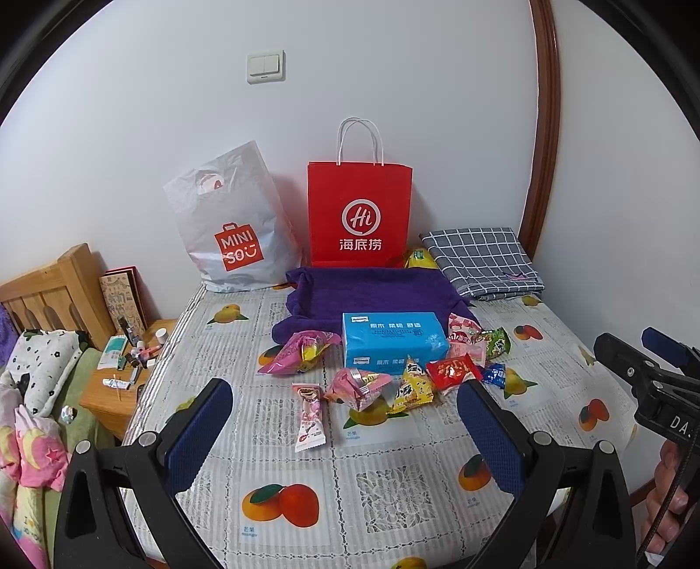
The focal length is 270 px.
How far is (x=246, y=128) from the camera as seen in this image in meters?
0.51

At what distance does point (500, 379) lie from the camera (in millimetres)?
365

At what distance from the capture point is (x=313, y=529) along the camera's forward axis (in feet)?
0.66

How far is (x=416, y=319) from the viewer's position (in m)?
0.42

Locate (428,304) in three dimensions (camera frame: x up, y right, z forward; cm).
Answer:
(-0.2, 17.7, 55.4)

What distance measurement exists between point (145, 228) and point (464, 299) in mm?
845

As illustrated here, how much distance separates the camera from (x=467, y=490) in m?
0.23

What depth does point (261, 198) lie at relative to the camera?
0.48 m

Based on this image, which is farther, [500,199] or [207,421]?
[500,199]

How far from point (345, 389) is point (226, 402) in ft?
0.75

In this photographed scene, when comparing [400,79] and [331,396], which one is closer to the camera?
[331,396]

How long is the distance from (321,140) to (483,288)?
51.4 centimetres

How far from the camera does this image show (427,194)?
0.66 meters

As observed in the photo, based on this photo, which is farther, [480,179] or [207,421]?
[480,179]

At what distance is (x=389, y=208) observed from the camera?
56.1 cm

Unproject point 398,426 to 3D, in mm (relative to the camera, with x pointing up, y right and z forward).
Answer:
(-156, 69, 315)

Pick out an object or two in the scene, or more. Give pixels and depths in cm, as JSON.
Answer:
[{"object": "white Miniso bag", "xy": [232, 232], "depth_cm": 51.4}, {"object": "blue tissue pack", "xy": [394, 342], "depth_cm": 37.5}, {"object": "snacks", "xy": [385, 381], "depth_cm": 30.7}, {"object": "folded checked cloth", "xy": [481, 263], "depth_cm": 65.4}, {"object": "purple towel", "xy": [372, 293], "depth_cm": 58.5}, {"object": "table", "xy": [394, 504], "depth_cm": 22.8}]

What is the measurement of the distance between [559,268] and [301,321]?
768 millimetres
